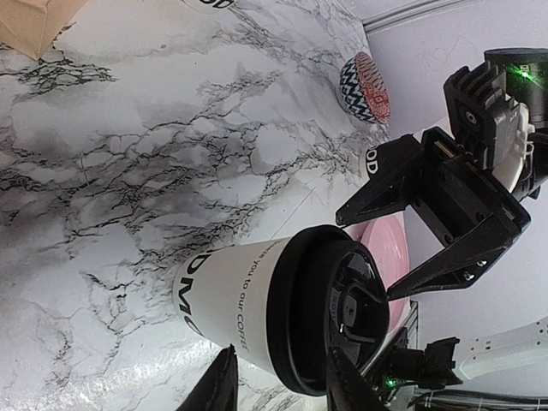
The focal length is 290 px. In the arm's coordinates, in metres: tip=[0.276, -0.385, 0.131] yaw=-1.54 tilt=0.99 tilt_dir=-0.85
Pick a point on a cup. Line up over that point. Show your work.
Cup: pixel (244, 300)
Going straight down, the gripper lands at: (143, 308)
Error right in the image ≈ 0.013 m
Error up in the image ≈ 0.018 m
Image right, in the arm's axes = (cos(yaw), sin(yaw)) = (cos(-1.54), sin(-1.54)) = (0.031, -1.000)
Image up, in the arm's axes = (-sin(yaw), cos(yaw)) = (1.000, 0.031)
Move = error right × image right + error up × image up = 0.013 × (0.031, -1.000) + 0.018 × (1.000, 0.031) = (0.018, -0.012) m
Target = tip + move = (0.276, -0.385) + (0.018, -0.012) = (0.294, -0.397) m
Distance to move = √(0.018² + (-0.012)²) = 0.022 m
Lined up before moving (within 0.02 m)? 0.022 ≥ 0.02, so no
